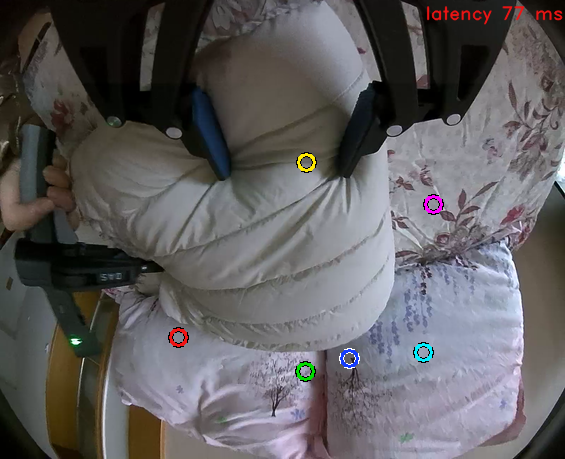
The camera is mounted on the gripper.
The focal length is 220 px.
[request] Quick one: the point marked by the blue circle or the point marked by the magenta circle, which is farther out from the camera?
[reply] point marked by the blue circle
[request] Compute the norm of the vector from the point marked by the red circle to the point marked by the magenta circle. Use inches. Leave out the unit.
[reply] 17.4
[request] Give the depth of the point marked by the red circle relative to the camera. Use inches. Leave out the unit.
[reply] 12.6
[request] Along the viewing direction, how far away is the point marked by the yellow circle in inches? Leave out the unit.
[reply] 3.9
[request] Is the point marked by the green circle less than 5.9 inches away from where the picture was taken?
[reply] no
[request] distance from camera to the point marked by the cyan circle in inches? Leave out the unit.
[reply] 8.8
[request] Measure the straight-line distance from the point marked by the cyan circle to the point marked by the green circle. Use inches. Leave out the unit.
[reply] 7.1
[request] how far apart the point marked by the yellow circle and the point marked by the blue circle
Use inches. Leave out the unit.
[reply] 11.3
